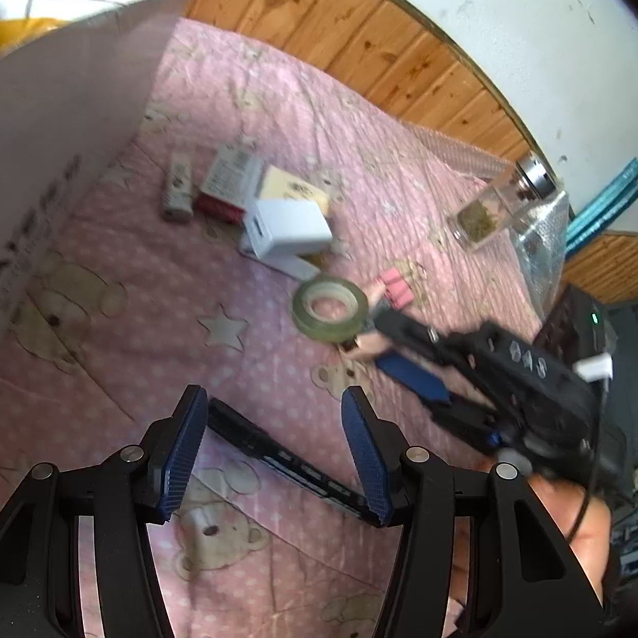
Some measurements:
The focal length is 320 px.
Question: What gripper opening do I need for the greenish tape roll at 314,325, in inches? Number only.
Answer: 1.9

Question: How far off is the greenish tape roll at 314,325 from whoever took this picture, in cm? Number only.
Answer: 19.1

